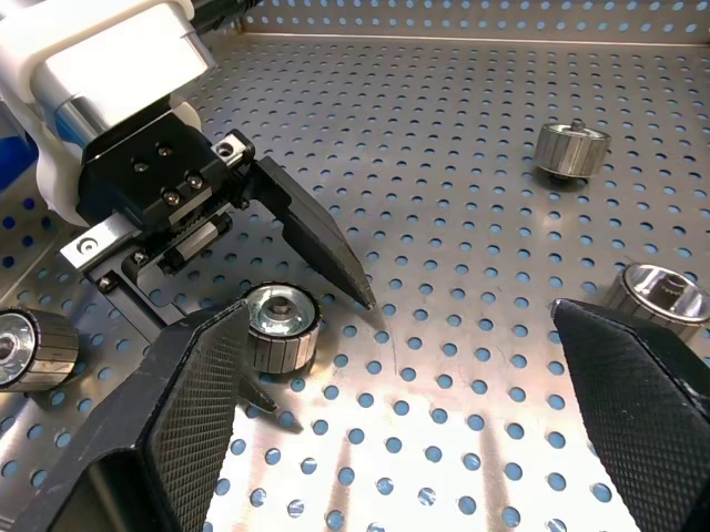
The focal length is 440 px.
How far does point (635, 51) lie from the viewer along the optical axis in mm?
336

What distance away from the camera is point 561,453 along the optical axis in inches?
6.65

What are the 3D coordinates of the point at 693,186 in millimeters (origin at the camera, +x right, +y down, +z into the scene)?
(197, -44, 246)

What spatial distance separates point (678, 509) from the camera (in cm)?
6.3

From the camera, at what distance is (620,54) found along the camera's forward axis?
0.34m

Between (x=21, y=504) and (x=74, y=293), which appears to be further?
(x=74, y=293)

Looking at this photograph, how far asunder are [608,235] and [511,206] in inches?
2.04

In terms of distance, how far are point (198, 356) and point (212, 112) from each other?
1.001 ft

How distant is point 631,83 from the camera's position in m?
0.31

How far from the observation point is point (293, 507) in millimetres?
163

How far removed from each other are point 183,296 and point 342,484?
12.3 cm

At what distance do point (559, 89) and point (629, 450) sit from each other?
0.31 metres

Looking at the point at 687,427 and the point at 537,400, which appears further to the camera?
the point at 537,400

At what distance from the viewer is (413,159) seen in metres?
0.28

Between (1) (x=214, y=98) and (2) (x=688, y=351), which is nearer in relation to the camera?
(2) (x=688, y=351)

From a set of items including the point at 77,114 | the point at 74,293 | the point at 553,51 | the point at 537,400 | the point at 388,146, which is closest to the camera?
the point at 77,114

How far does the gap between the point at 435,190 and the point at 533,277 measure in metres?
0.08

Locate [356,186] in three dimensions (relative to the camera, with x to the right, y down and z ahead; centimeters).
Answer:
(0.5, -4.8, 26.8)

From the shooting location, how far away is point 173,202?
0.15 m

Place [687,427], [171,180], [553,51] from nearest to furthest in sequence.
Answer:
[687,427] → [171,180] → [553,51]

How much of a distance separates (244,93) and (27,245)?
0.19m

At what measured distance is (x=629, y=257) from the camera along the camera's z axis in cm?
22.1

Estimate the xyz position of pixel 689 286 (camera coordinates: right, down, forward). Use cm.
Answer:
(14.1, 0.9, 17.8)
